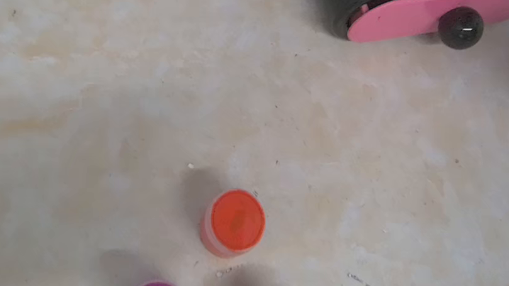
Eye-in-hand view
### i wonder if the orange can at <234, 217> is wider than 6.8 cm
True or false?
false

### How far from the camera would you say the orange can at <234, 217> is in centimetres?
22.9

